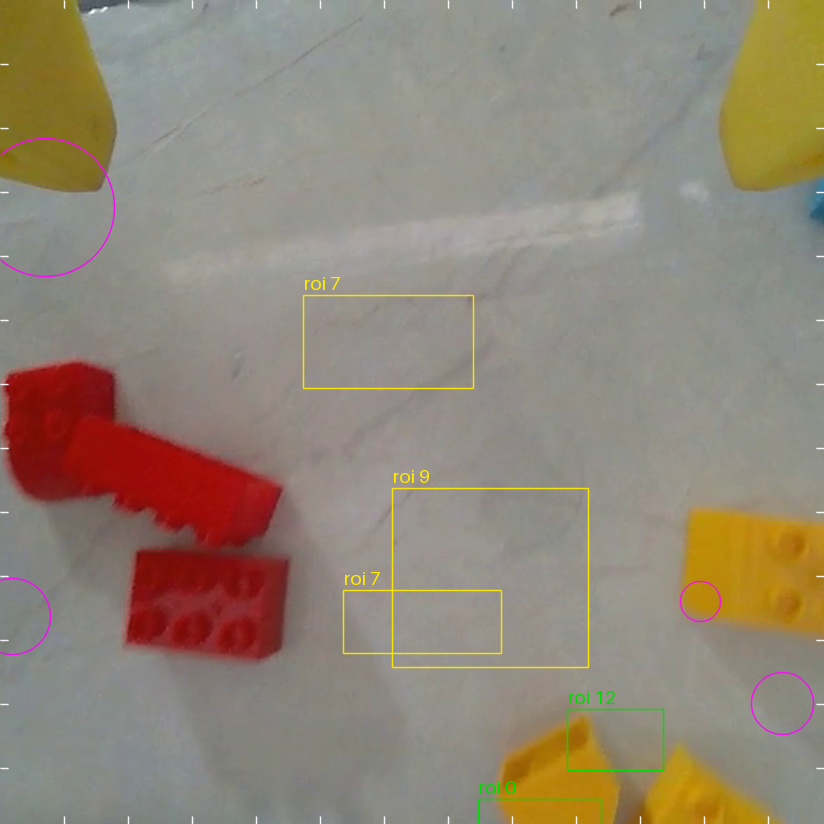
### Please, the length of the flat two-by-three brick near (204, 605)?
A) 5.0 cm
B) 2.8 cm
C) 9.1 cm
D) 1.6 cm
A)

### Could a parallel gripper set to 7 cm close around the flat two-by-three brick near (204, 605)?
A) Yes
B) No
A)

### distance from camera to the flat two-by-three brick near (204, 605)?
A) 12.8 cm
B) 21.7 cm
B)

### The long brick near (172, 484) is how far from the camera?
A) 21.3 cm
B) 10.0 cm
A)

